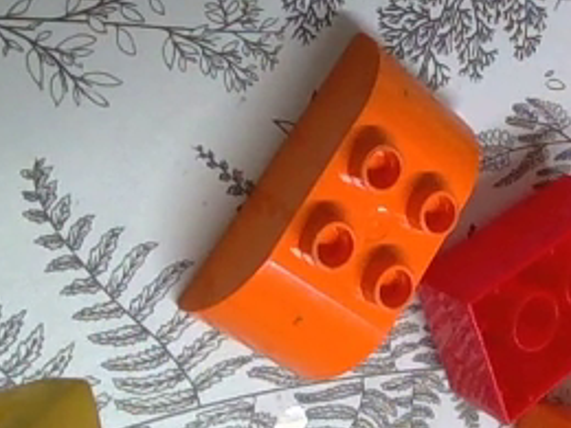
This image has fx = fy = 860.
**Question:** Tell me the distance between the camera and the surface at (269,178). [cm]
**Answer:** Estimated at 16.5 centimetres.

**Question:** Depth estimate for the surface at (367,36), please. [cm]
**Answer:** That's 16.6 centimetres.

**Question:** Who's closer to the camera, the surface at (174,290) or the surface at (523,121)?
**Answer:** It's the surface at (174,290).

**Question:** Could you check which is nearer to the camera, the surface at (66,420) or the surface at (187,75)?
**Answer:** That's the surface at (66,420).

